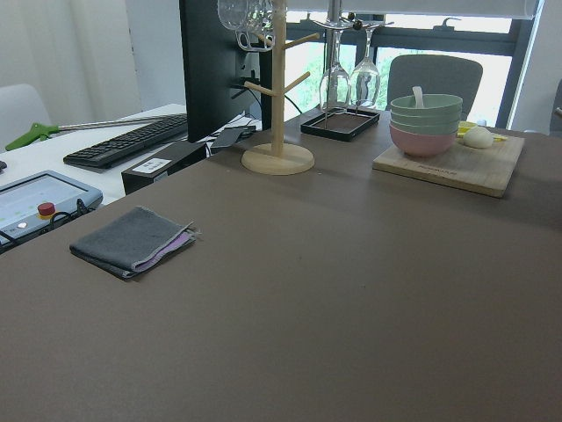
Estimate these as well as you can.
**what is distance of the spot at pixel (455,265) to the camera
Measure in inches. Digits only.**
20.7

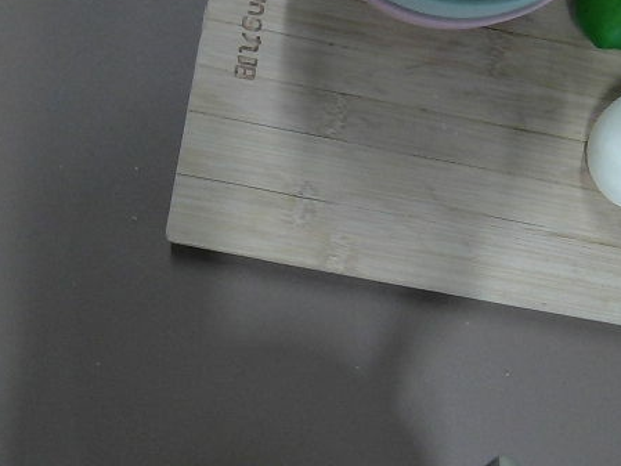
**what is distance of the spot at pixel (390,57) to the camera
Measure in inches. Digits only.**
12.1

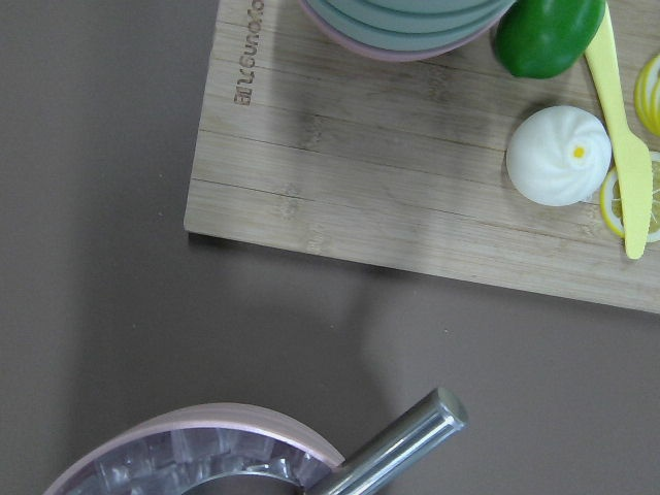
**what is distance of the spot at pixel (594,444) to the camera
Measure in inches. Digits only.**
13.1

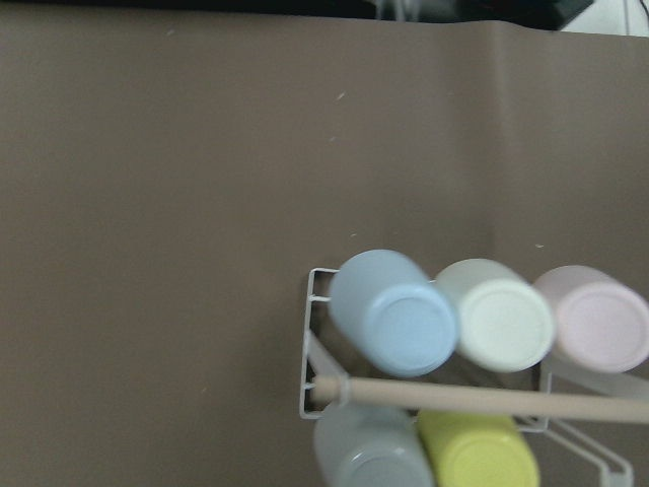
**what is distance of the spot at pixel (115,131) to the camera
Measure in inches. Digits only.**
15.9

